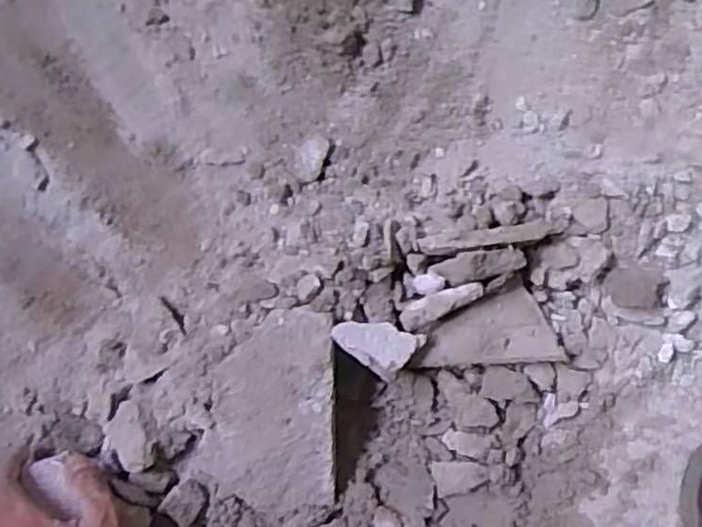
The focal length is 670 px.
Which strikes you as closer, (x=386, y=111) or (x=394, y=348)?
(x=394, y=348)

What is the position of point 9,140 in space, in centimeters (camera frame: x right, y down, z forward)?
(-25.2, -8.7, 56.5)

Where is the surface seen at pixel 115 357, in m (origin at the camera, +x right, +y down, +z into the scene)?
(-0.168, 0.072, 0.512)

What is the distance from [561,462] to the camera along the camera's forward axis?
475 millimetres

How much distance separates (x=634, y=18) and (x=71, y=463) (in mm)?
511

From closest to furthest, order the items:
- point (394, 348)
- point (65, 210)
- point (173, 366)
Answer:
point (394, 348) < point (173, 366) < point (65, 210)

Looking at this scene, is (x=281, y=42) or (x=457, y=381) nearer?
(x=457, y=381)

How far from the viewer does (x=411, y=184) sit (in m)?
0.49

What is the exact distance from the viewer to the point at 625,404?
468 mm

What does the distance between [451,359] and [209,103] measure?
26.2 centimetres

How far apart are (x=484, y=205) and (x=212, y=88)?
223 mm

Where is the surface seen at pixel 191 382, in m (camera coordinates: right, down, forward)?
(-0.110, 0.087, 0.490)

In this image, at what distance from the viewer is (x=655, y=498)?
1.513 feet

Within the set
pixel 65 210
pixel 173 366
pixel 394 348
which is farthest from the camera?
pixel 65 210

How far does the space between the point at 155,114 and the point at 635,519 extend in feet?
1.54

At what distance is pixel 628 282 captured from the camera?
17.68 inches

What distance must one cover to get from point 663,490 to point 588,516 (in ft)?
0.19

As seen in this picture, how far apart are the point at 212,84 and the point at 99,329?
203 millimetres

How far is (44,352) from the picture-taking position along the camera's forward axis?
545 millimetres

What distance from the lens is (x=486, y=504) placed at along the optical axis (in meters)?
0.49

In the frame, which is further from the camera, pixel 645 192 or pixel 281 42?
pixel 281 42

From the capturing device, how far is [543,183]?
46.1 cm

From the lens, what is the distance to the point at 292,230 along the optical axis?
50.1 cm
